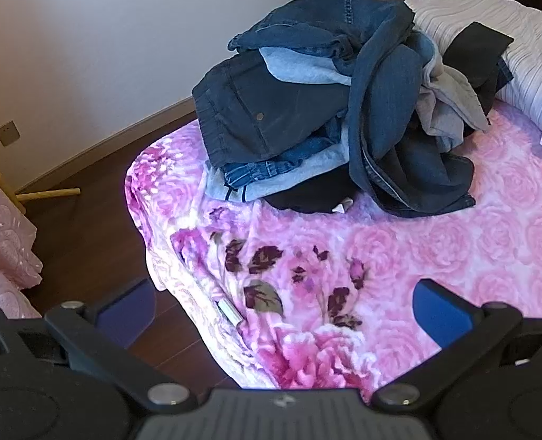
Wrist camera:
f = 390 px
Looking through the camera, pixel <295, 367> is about 0.549 m away.
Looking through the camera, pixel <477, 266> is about 0.613 m away.
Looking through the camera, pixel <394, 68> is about 0.558 m away.
